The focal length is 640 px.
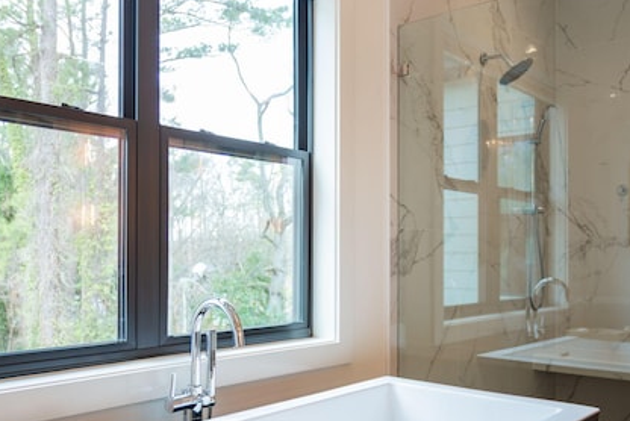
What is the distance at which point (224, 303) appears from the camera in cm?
195

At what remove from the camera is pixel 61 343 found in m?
1.99

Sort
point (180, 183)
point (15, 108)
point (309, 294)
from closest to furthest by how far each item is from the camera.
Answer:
point (15, 108), point (180, 183), point (309, 294)

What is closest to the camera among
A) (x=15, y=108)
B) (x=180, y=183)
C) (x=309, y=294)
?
(x=15, y=108)

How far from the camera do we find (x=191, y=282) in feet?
7.76

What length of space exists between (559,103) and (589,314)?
3.21ft

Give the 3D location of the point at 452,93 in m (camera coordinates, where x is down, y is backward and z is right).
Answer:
(-0.55, -3.05, 0.65)

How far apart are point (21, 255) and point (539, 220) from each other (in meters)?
2.24

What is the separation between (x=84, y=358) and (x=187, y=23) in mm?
1269

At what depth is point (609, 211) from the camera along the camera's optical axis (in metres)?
2.91

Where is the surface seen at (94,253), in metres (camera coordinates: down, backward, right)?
(0.14, -2.09, -0.72)

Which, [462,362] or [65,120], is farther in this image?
[462,362]

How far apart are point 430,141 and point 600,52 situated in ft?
2.84

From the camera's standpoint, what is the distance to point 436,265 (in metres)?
3.01

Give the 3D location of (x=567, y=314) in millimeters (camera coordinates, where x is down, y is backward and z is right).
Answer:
(481, -2927, 1167)

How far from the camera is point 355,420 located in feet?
7.33

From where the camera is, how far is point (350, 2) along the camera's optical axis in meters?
3.01

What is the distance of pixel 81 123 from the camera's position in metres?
2.07

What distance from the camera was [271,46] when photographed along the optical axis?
2.82m

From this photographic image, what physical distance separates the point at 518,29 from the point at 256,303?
1793mm

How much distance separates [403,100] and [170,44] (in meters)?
1.21

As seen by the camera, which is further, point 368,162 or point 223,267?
point 368,162

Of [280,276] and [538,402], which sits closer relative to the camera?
[538,402]
